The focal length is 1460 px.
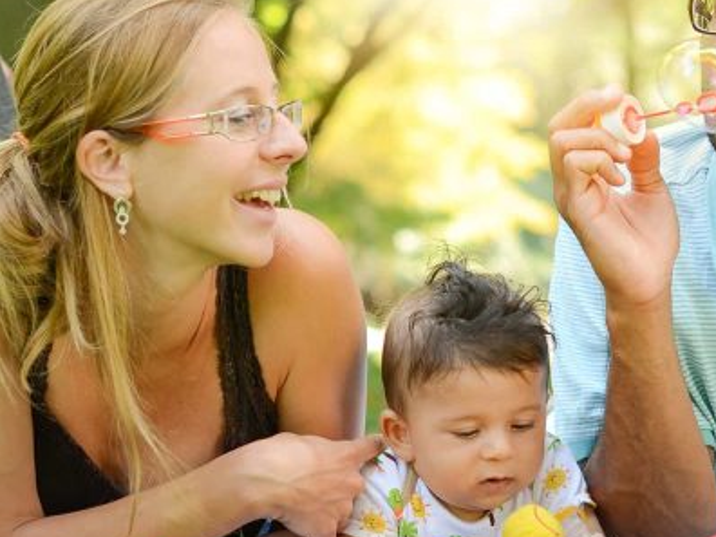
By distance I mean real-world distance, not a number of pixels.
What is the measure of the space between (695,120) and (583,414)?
90 centimetres

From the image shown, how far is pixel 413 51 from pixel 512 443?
10081 mm

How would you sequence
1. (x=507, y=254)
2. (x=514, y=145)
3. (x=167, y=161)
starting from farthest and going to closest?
1. (x=507, y=254)
2. (x=514, y=145)
3. (x=167, y=161)

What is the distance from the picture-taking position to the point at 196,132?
10.6ft

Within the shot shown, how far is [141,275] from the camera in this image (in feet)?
11.3

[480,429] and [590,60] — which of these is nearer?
[480,429]

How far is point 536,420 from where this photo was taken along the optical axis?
348 centimetres

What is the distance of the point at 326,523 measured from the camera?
337cm

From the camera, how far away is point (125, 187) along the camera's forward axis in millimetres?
3294

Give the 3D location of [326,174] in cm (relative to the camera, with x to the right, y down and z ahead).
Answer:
(-25, -73, 1142)

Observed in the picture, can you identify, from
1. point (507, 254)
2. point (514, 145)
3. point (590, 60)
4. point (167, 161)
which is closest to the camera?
point (167, 161)

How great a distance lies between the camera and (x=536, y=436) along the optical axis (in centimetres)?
348

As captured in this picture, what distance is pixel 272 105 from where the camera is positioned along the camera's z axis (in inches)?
130

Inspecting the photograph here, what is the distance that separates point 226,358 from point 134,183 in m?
0.54

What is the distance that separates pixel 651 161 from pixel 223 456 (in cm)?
120

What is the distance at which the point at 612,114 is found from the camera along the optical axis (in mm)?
3132

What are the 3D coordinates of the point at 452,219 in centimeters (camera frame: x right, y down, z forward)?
(81, -41, 1237)

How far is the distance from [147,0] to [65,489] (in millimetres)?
1173

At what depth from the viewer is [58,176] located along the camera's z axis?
3381mm

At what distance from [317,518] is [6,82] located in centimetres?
231

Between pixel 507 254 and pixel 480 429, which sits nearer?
pixel 480 429

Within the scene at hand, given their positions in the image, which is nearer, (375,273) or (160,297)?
(160,297)

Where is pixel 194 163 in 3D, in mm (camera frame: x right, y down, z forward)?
(-358, -230, 3228)
